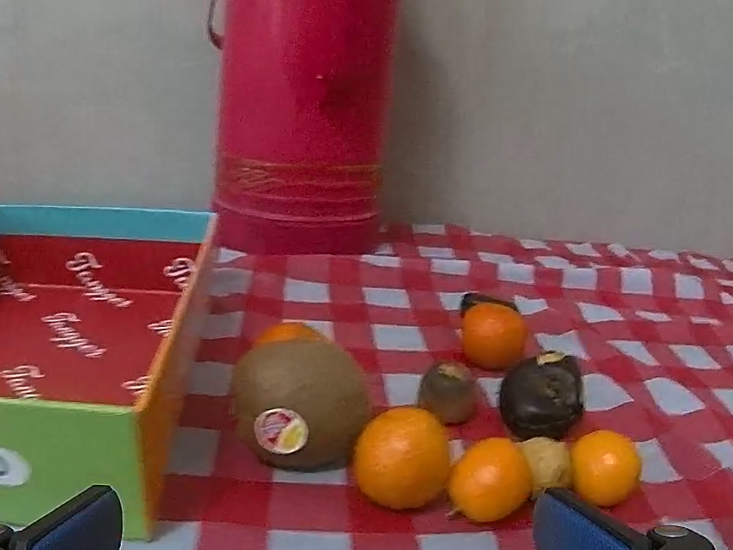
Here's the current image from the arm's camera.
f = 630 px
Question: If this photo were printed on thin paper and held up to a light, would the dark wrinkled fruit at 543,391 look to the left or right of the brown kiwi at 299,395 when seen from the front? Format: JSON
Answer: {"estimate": "right"}

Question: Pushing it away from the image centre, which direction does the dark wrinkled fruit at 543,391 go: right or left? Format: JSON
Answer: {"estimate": "right"}

